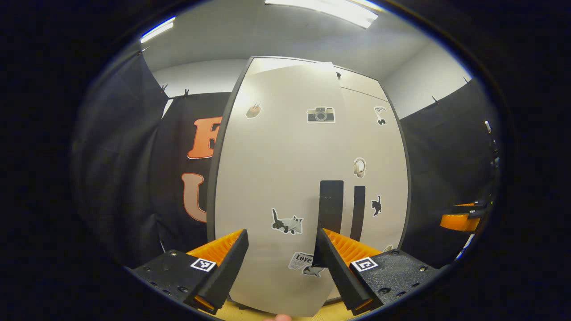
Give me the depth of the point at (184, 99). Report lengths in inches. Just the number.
30.9
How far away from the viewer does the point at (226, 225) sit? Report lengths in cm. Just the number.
23.7
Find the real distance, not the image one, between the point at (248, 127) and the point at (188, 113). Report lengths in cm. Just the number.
81.3
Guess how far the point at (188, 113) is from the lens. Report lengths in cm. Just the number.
77.1
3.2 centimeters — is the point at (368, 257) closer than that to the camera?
No.
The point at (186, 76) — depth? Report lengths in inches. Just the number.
56.1
